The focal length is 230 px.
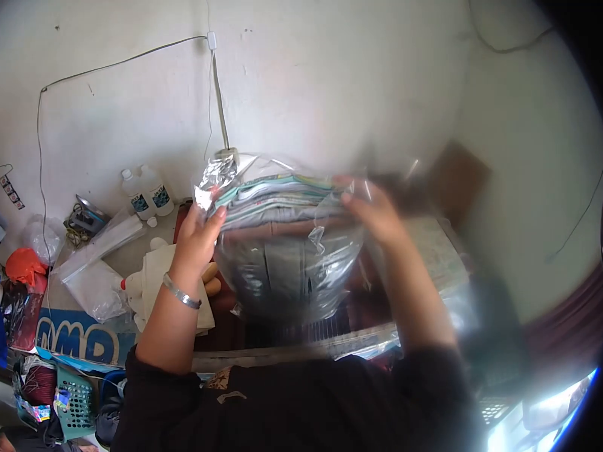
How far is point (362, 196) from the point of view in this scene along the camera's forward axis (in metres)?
0.331

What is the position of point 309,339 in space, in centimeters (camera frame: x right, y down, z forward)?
(2.7, 28.6, 53.8)

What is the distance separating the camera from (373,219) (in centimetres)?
31.7

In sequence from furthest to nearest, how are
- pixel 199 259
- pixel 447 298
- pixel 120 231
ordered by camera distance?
1. pixel 120 231
2. pixel 447 298
3. pixel 199 259

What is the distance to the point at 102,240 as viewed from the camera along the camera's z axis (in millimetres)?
666

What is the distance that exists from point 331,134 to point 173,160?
1.859 feet

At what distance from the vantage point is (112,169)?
2.081ft

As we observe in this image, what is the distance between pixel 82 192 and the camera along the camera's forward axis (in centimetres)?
64.7

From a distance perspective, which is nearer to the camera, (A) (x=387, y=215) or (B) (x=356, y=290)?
(A) (x=387, y=215)

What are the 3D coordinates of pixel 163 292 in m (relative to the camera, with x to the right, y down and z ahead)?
(-0.195, 0.095, 0.278)

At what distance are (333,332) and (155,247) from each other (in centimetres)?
59.0

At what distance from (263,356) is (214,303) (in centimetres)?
20.6

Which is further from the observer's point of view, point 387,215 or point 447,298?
point 447,298

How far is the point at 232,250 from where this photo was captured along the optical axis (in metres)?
0.308

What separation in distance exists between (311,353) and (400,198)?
2.250 feet

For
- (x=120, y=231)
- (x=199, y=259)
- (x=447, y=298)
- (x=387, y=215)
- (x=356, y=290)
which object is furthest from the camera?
(x=120, y=231)

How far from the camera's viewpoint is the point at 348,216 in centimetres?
35.2

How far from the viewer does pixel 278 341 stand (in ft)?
1.755

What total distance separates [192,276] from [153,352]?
13.0 cm

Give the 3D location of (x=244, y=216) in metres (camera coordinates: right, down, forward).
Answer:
(-0.087, -0.014, 0.347)

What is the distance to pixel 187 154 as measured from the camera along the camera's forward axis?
71.0cm

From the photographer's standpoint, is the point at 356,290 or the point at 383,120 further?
the point at 383,120

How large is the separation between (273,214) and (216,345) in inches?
16.72
